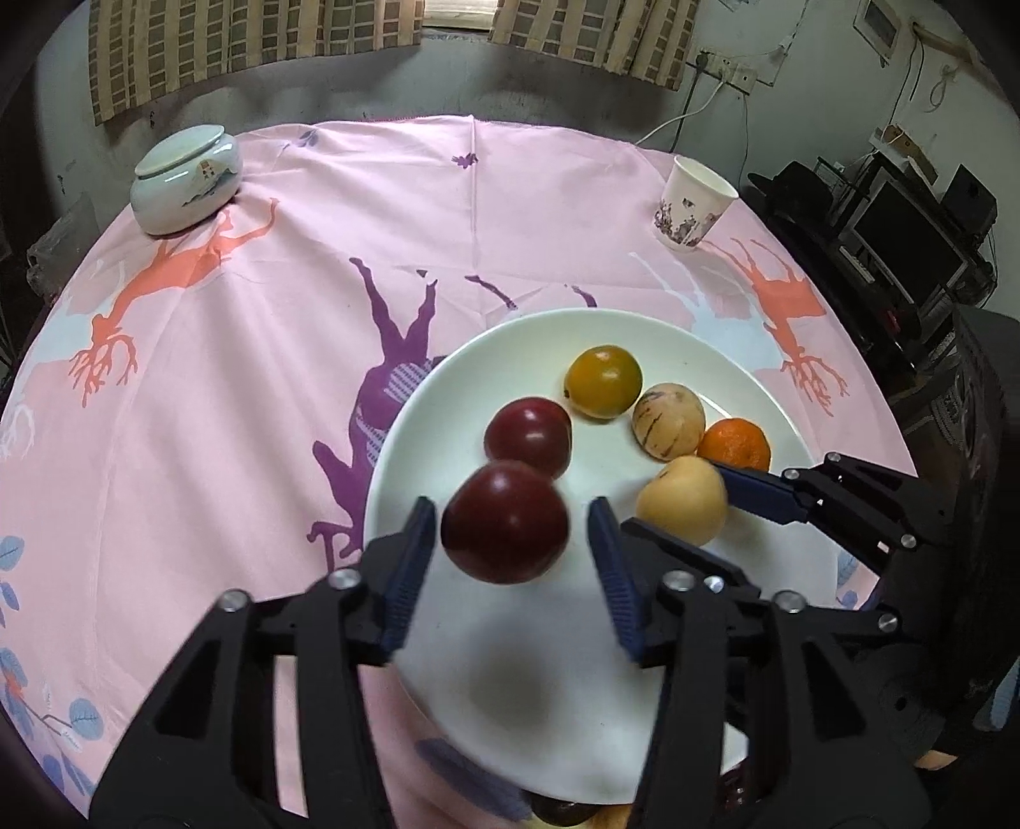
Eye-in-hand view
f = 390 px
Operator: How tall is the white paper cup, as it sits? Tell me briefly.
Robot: Its top is 8.3 centimetres up.
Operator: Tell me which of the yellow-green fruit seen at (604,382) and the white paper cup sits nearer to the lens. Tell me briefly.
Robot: Looks like the yellow-green fruit.
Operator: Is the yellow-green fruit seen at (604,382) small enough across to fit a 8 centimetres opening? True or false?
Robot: True
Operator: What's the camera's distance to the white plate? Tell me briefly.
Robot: I'd say 13.6 centimetres.
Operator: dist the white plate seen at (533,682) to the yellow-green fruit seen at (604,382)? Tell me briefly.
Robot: approx 14.6 centimetres
